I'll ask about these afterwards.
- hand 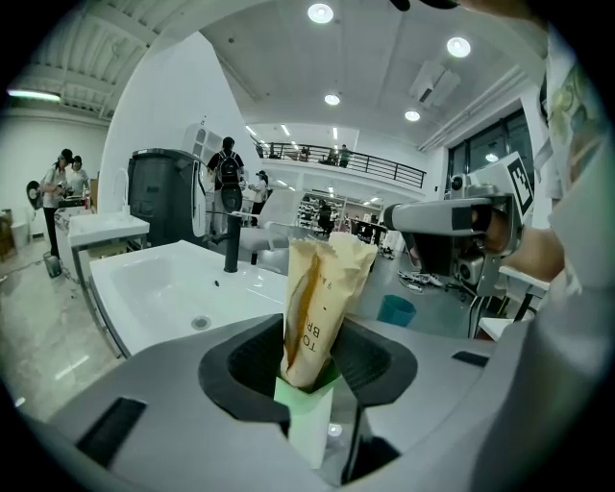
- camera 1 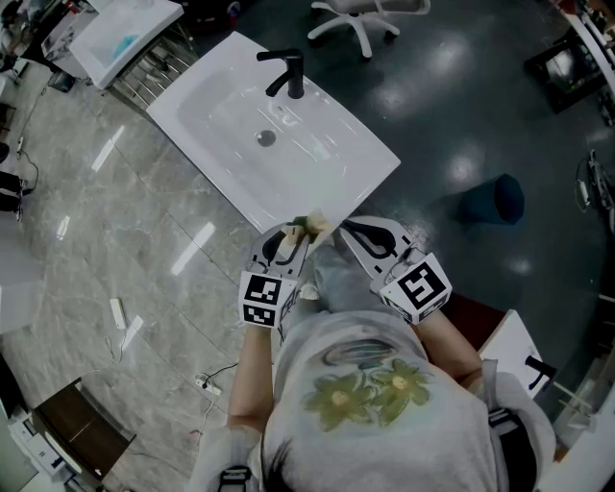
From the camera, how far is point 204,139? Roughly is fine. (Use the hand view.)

The camera is 203 cm from point 204,139.

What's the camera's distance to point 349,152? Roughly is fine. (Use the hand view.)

Estimated at 605 cm.

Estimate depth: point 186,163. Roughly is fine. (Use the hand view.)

Point 186,163 sits about 96 cm away.

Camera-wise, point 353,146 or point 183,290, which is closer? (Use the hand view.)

Point 183,290 is the nearer one.

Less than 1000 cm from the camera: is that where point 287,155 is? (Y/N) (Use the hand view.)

Y

